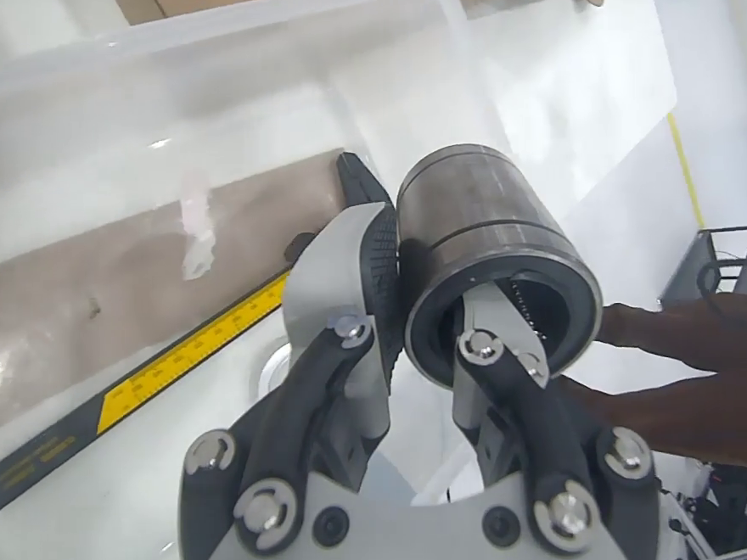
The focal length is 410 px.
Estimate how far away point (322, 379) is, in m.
0.09
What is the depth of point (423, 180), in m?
0.15
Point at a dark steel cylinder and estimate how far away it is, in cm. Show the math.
Location: (474, 222)
Edges: (400, 270), (578, 255)
Apparent size = sqrt((578 - 400)**2 + (270 - 255)**2) = 179 px
Physical size ~ 5.0 cm
Distance = focal length * physical size / apparent size = 410 * 5.0 / 179 = 11.5 cm
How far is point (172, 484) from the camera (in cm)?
18.9
